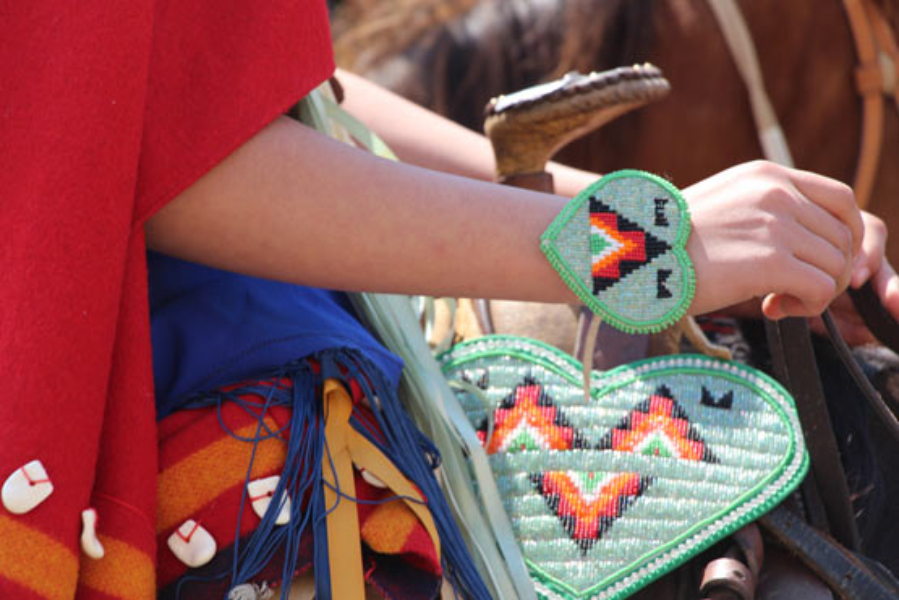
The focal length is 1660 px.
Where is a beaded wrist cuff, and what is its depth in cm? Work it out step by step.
Position in the image: (626, 250)
Endpoints: (595, 184), (661, 328)
Size in the image = sqrt((661 - 595)^2 + (328 - 184)^2) = 158 px
Real size ≈ 8.0 cm
Depth = focal length * real size / size in the image = 1660 * 8.0 / 158 = 84.1 cm
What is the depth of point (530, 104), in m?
1.036
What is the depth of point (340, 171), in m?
0.804
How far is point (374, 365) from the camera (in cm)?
87.9
